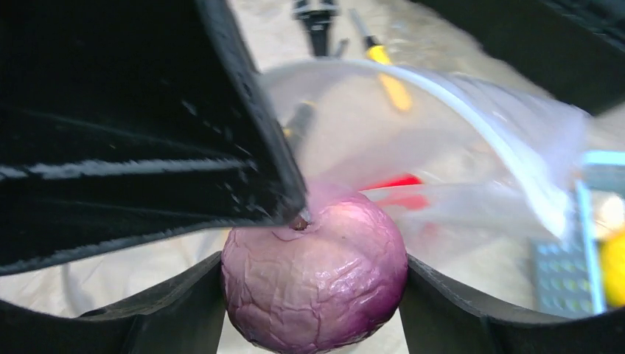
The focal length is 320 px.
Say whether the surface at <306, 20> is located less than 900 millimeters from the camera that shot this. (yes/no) Yes.
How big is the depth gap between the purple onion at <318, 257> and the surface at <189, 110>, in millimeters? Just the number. 49
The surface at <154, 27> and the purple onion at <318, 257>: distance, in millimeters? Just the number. 83
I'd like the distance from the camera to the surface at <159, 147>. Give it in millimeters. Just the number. 63
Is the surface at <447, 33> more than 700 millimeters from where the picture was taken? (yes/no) No.
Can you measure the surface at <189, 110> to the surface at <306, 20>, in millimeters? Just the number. 368
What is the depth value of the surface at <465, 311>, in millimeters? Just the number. 76
